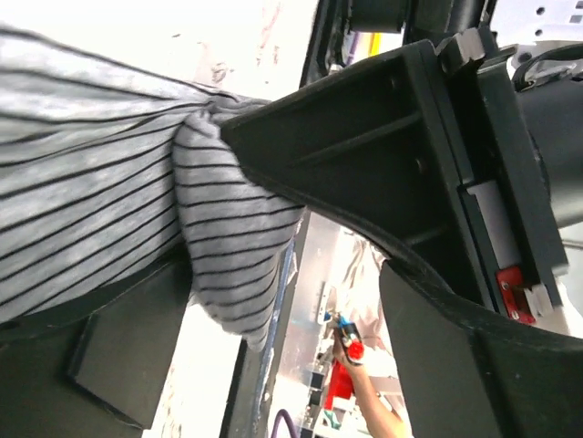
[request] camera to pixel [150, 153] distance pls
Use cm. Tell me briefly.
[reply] The camera sees pixel [150, 153] at a depth of 12 centimeters.
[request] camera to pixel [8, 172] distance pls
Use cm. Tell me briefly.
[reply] The camera sees pixel [8, 172] at a depth of 8 centimeters.
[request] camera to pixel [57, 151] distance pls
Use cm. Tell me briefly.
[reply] The camera sees pixel [57, 151] at a depth of 9 centimeters.
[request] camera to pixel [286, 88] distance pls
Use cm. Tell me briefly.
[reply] The camera sees pixel [286, 88] at a depth of 26 centimeters.
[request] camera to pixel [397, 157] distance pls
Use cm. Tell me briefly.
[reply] The camera sees pixel [397, 157] at a depth of 12 centimeters.
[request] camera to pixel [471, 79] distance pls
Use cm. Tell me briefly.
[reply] The camera sees pixel [471, 79] at a depth of 11 centimeters.
